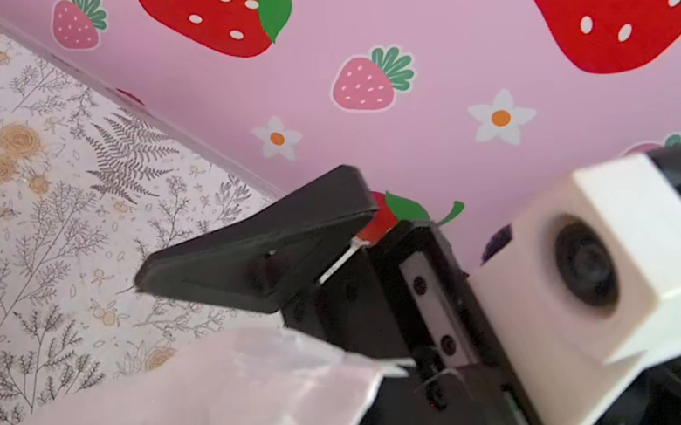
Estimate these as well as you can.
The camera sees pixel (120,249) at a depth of 21.4 inches.
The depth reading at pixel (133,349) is 19.5 inches.
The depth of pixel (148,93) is 27.9 inches.
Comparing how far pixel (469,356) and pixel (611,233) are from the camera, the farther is pixel (469,356).
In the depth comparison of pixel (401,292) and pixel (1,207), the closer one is pixel (401,292).
